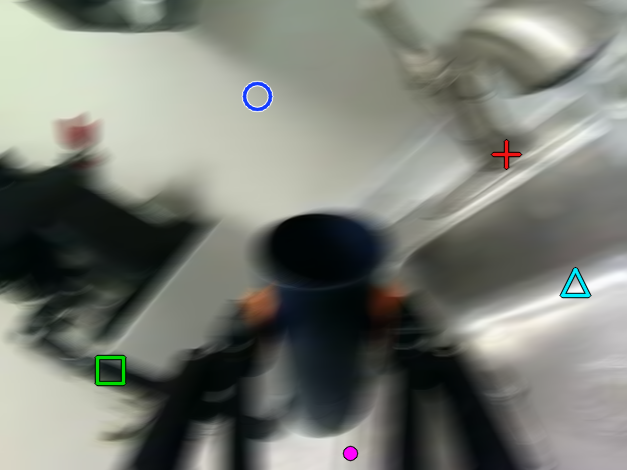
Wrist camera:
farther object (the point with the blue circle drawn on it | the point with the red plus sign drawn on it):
point with the blue circle drawn on it
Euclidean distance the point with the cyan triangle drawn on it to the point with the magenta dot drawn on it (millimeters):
399
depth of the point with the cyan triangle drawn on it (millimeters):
336
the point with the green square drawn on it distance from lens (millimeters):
319
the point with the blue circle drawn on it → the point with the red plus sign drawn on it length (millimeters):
424
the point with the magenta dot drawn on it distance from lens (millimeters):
281
